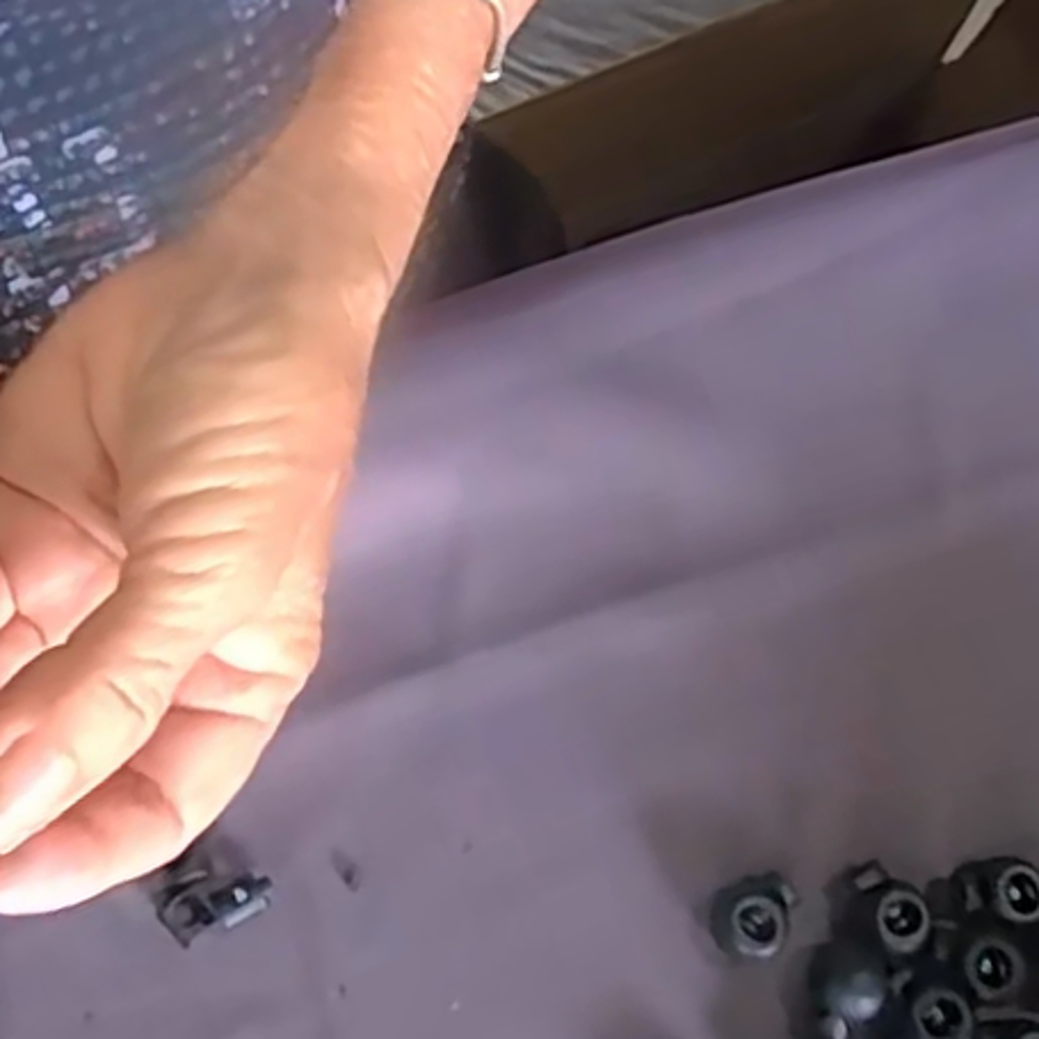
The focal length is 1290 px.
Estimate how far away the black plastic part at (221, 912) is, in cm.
27.1
